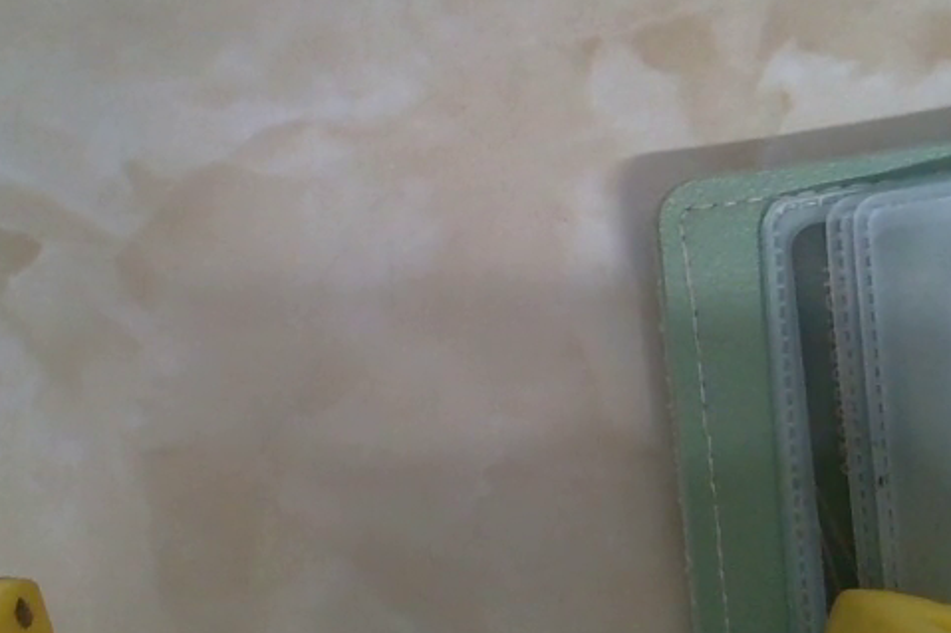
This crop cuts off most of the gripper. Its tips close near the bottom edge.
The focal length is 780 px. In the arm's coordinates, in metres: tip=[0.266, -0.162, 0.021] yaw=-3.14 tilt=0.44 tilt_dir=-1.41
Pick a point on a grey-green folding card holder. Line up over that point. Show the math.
Grey-green folding card holder: pixel (717, 324)
Going straight down, the gripper lands at: (442, 592)
Offset right in the picture ≈ 0.034 m
Offset up in the picture ≈ 0.037 m
Picture right, in the arm's axes = (cos(yaw), sin(yaw)) = (cos(-3.14), sin(-3.14)) = (-1.000, -0.002)
Picture up, in the arm's axes = (-sin(yaw), cos(yaw)) = (0.002, -1.000)
Move = offset right * picture right + offset up * picture up = 0.034 * (-1.000, -0.002) + 0.037 * (0.002, -1.000) = (-0.034, -0.037) m
New position = tip + move = (0.266, -0.162) + (-0.034, -0.037) = (0.232, -0.199) m
Distance to move = sqrt((-0.034)^2 + (-0.037)^2) = 0.050 m
Already lined up (within 0.02 m)? 0.050 >= 0.02, so no
